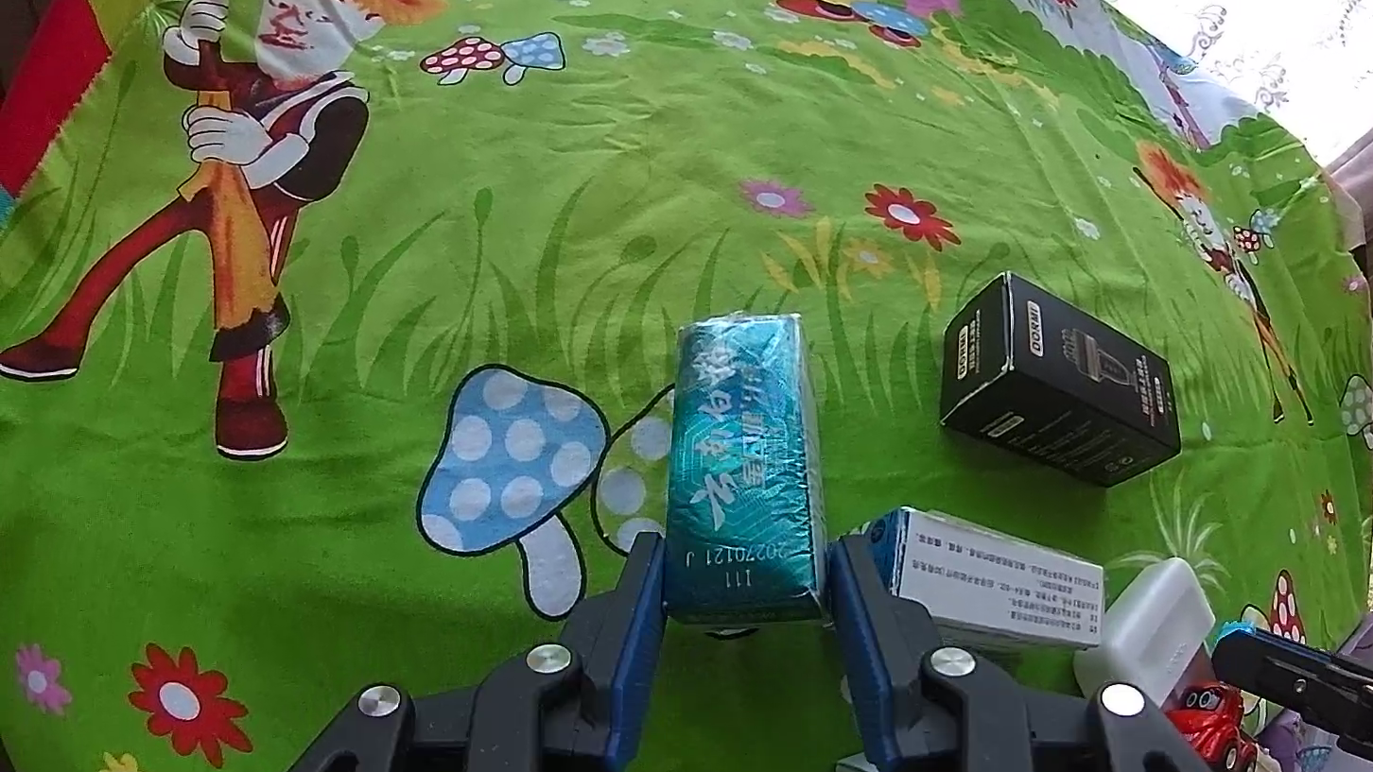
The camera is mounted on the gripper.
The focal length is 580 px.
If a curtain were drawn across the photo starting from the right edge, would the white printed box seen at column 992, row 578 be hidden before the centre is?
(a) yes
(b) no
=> a
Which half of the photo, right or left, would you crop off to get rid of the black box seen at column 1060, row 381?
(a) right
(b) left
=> a
